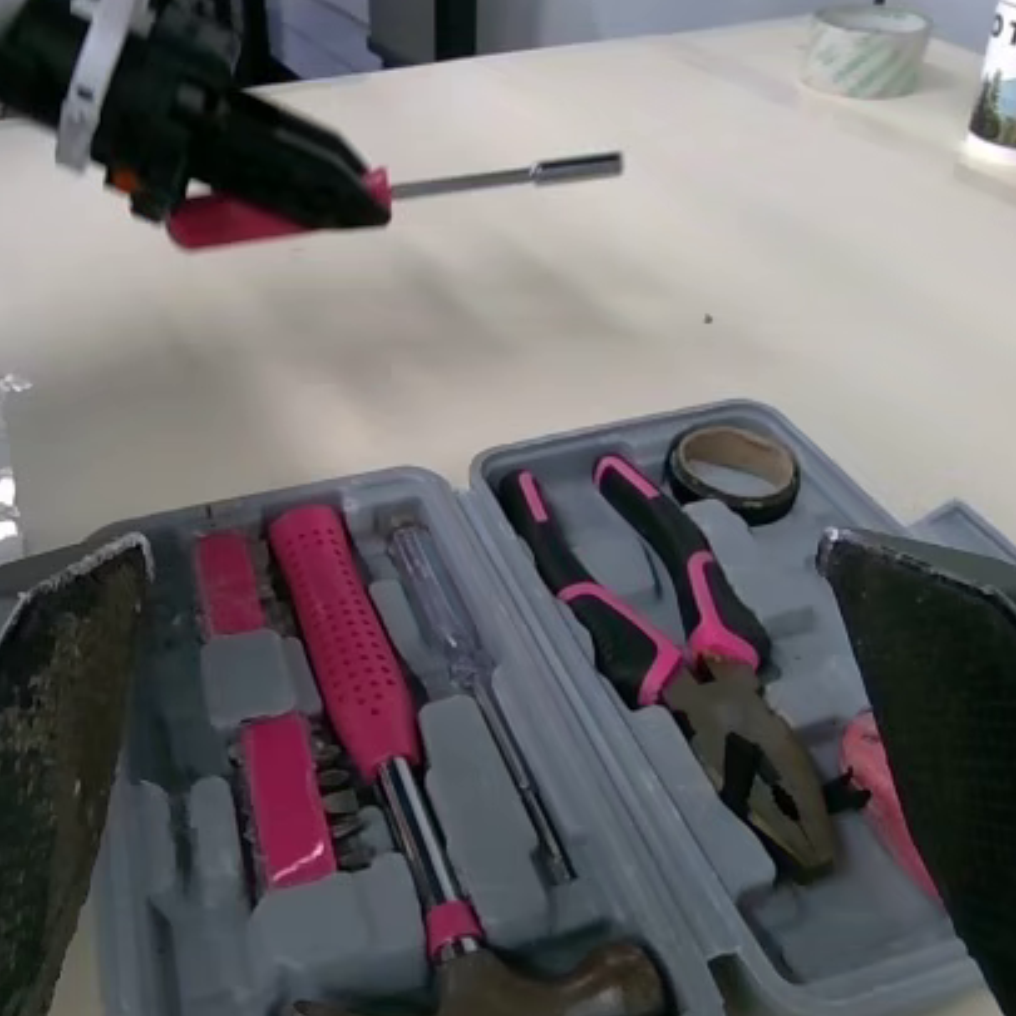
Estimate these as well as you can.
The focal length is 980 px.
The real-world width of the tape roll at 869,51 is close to 7.4 centimeters.
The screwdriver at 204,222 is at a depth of 37.1 centimeters.
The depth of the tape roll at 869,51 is 64.9 centimeters.
